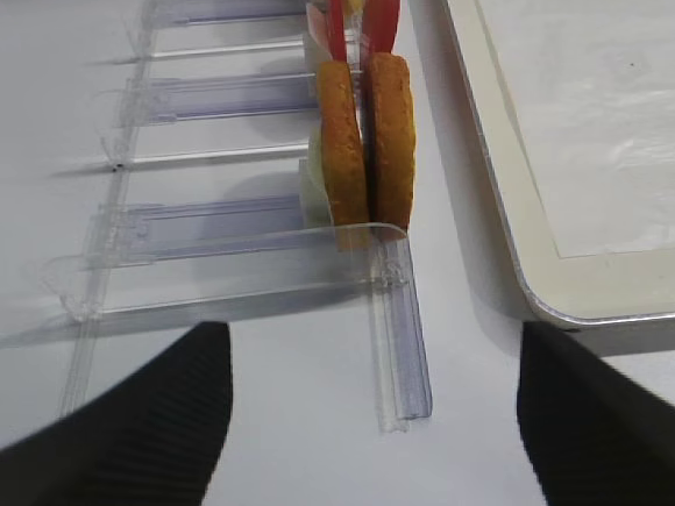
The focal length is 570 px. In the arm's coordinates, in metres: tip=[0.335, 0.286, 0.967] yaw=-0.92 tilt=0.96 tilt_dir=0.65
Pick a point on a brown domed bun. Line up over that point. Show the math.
Brown domed bun: pixel (389, 94)
Where the gripper would land: (372, 498)
Error right in the image ≈ 0.009 m
Error up in the image ≈ 0.154 m
Image right, in the arm's axes = (cos(yaw), sin(yaw)) = (cos(-0.92), sin(-0.92)) = (0.606, -0.796)
Image up, in the arm's axes = (-sin(yaw), cos(yaw)) = (0.796, 0.606)
Move = error right * image right + error up * image up = 0.009 * (0.606, -0.796) + 0.154 * (0.796, 0.606) = (0.128, 0.086) m
New position = tip + move = (0.335, 0.286) + (0.128, 0.086) = (0.463, 0.372) m
Distance to move = sqrt(0.128^2 + 0.086^2) = 0.154 m
Already lined up (within 0.02 m)? 0.154 >= 0.02, so no
